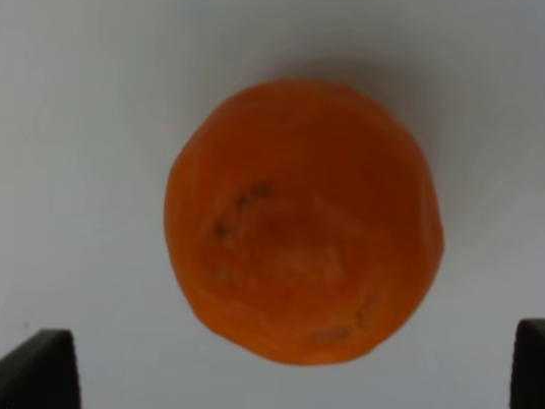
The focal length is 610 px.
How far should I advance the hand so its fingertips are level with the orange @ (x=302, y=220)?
Around 2.5 cm.
